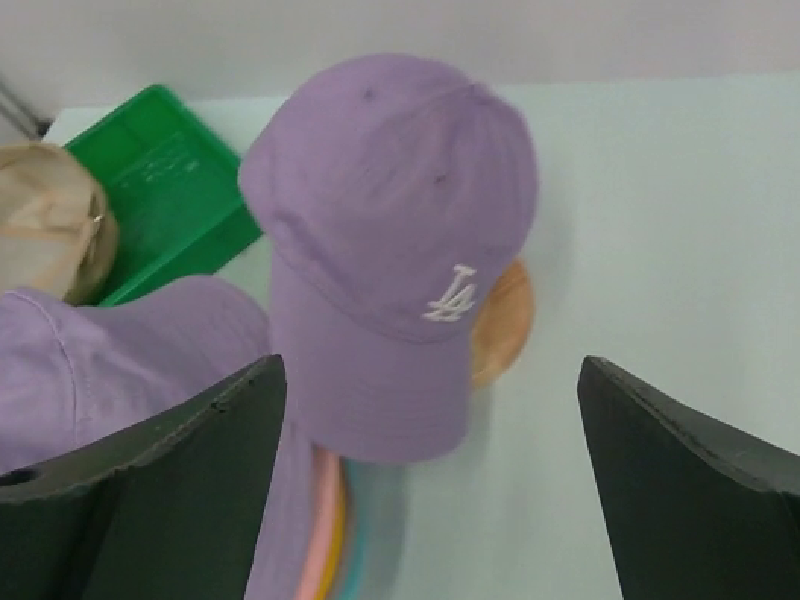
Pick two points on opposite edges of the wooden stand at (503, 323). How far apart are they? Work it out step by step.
Real size ≈ 10.8 cm
Edge pixels: (480, 388), (525, 265)
Apparent size = √((525 - 480)² + (388 - 265)²) = 131 px
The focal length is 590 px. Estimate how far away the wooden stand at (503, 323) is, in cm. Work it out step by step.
Depth = focal length × real size / apparent size = 590 × 10.8 / 131 = 48.6 cm
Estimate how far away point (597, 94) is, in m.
0.602
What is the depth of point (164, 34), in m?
0.650
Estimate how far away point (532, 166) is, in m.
0.347
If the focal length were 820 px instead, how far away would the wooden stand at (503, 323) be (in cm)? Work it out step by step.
Depth = focal length × real size / apparent size = 820 × 10.8 / 131 = 67.6 cm
